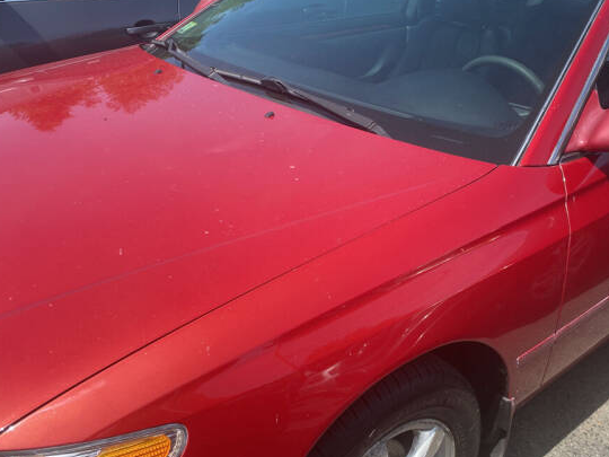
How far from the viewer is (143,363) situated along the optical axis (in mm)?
1235

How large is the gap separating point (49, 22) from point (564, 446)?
3048 mm

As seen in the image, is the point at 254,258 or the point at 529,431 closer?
the point at 254,258

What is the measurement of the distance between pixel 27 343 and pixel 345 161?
0.85 m

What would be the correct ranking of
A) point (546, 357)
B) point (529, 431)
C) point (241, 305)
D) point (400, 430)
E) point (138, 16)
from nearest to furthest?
point (241, 305) → point (400, 430) → point (546, 357) → point (529, 431) → point (138, 16)

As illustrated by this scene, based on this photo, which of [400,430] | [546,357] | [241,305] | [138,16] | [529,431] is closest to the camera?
[241,305]

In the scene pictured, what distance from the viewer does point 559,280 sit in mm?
1827

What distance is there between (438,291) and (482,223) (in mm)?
220

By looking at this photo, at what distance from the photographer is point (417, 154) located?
1.82 meters

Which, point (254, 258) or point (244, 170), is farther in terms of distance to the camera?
point (244, 170)

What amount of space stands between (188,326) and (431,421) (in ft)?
2.22

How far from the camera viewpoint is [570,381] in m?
2.73

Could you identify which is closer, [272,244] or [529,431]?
[272,244]

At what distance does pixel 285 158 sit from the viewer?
1.81 metres

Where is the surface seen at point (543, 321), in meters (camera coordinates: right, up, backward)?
(0.60, -0.23, -1.84)

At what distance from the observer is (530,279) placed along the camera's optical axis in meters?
1.73

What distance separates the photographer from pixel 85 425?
117 cm

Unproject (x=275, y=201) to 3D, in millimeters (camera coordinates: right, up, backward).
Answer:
(-63, 60, -1635)

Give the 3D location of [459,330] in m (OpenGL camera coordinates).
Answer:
(0.33, -0.22, -1.58)

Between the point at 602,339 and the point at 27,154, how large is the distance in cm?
174

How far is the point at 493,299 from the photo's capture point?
164 centimetres

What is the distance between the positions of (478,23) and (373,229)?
3.31ft

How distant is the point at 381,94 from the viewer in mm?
2077
